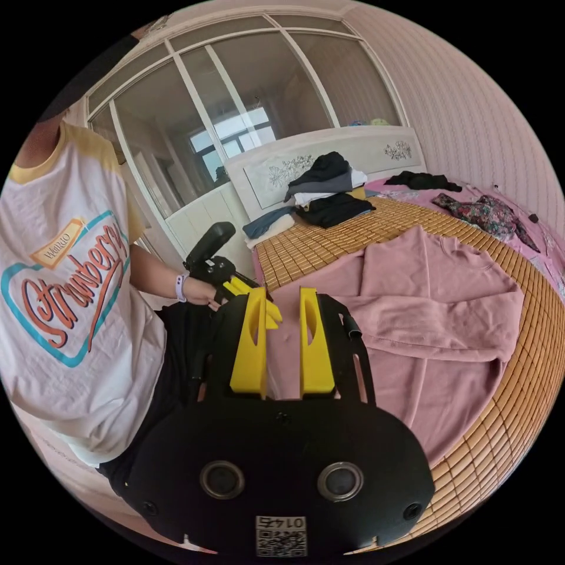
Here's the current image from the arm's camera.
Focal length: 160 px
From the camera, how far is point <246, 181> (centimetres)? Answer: The camera is 116.2 centimeters from point <246, 181>.
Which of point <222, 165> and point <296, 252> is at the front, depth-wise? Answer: Should be point <296, 252>.
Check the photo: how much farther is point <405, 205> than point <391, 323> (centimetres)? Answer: by 46.4 centimeters
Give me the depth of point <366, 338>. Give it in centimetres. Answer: About 31.2 centimeters from the camera.
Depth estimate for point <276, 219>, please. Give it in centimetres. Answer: Maybe 99.5 centimeters.
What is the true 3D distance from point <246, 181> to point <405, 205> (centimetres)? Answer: Just about 117.6 centimeters.
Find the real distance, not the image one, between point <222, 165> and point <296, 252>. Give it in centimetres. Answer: I get 120.1 centimeters.
